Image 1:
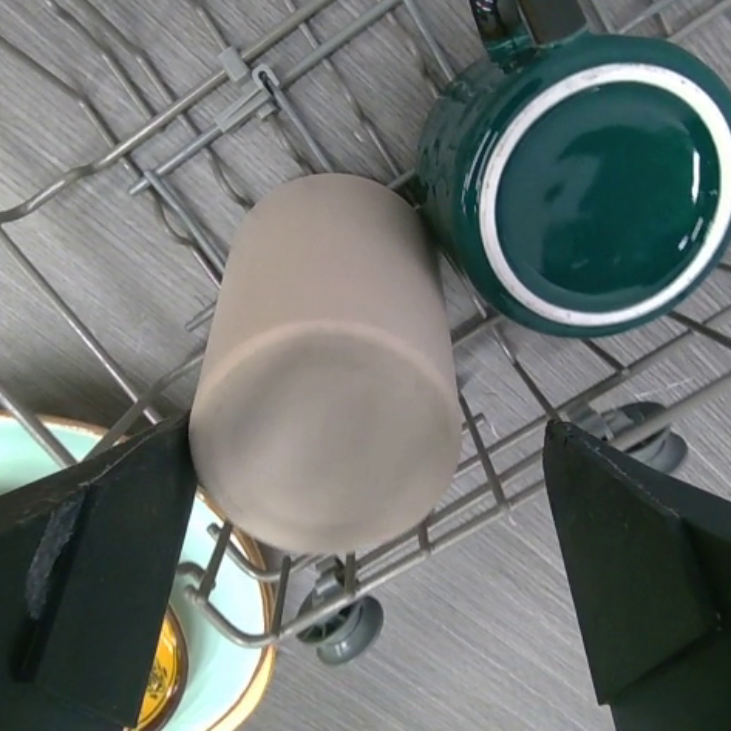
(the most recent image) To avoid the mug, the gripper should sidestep left.
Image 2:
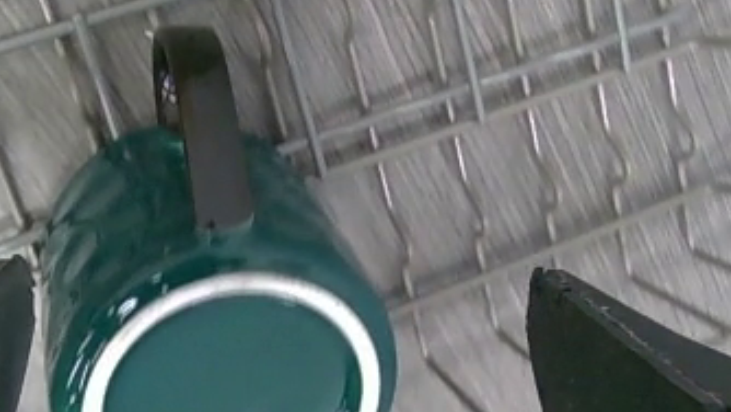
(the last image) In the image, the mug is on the left.
